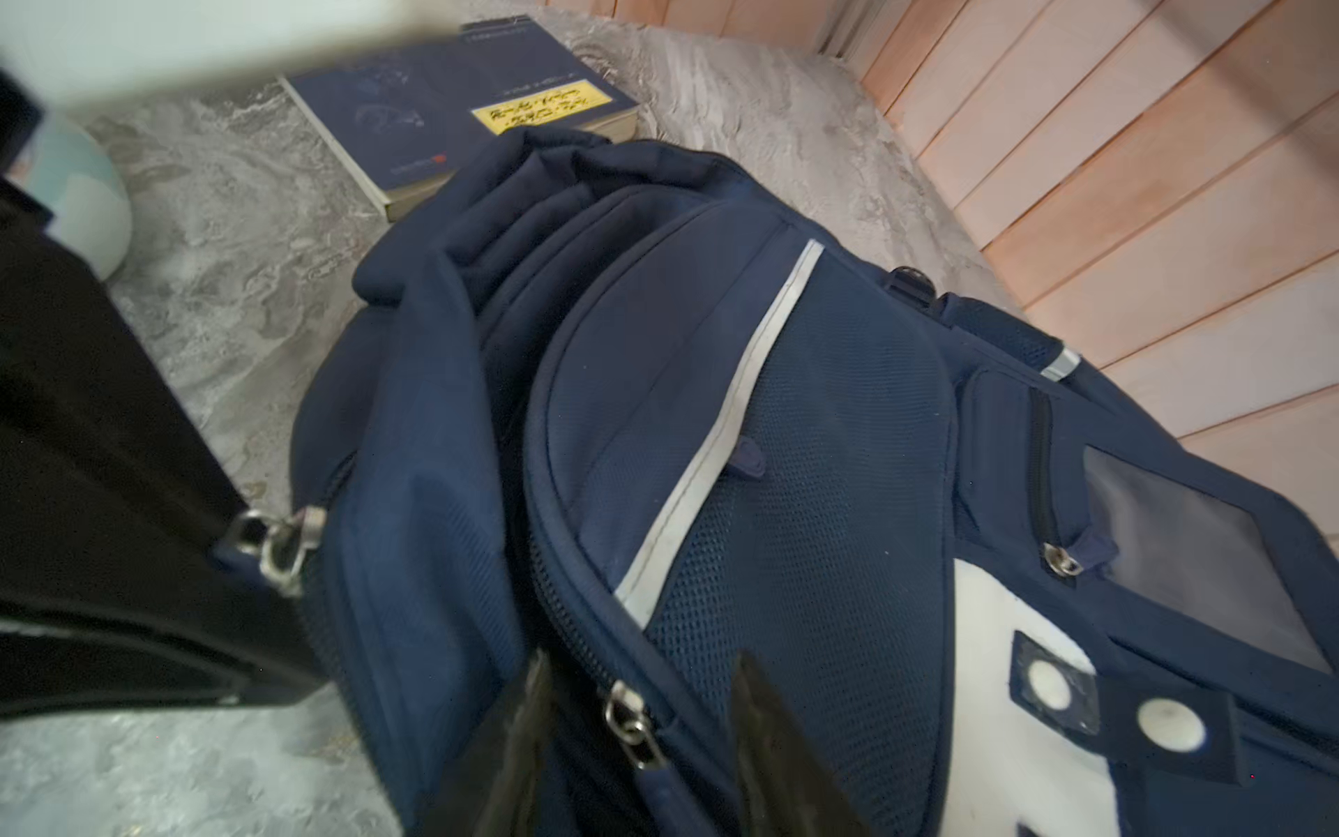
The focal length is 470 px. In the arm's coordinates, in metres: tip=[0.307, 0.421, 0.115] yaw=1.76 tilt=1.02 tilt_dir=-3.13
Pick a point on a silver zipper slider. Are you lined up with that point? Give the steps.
Silver zipper slider: at (630, 702)
Where the gripper would land if it went straight down: (632, 676)
Error right in the picture ≈ 0.000 m
Error up in the picture ≈ -0.004 m
Picture right, in the arm's axes = (cos(yaw), sin(yaw)) = (cos(1.76), sin(1.76)) = (-0.188, 0.982)
Picture up, in the arm's axes = (-sin(yaw), cos(yaw)) = (-0.982, -0.188)
Move = error right × picture right + error up × picture up = 0.000 × (-0.188, 0.982) + (-0.004) × (-0.982, -0.188) = (0.004, 0.001) m
Goal = tip + move = (0.307, 0.421) + (0.004, 0.001) = (0.311, 0.422) m
Distance to move = √(0.004² + 0.001²) = 0.004 m
Lined up (within 0.02 m)? 0.004 < 0.02, so yes
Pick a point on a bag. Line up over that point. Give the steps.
Bag: at (662, 443)
Where the gripper would land if it went straight down: (632, 676)
Error right in the picture ≈ 0.010 m
Error up in the picture ≈ 0.052 m
Picture right, in the arm's axes = (cos(yaw), sin(yaw)) = (cos(1.76), sin(1.76)) = (-0.188, 0.982)
Picture up, in the arm's axes = (-sin(yaw), cos(yaw)) = (-0.982, -0.188)
Move = error right × picture right + error up × picture up = 0.010 × (-0.188, 0.982) + 0.052 × (-0.982, -0.188) = (-0.053, 0.000) m
Goal = tip + move = (0.307, 0.421) + (-0.053, 0.000) = (0.254, 0.421) m
Distance to move = √((-0.053)² + 0.000²) = 0.053 m
Lined up to begin with (within 0.02 m)? 0.053 ≥ 0.02, so no
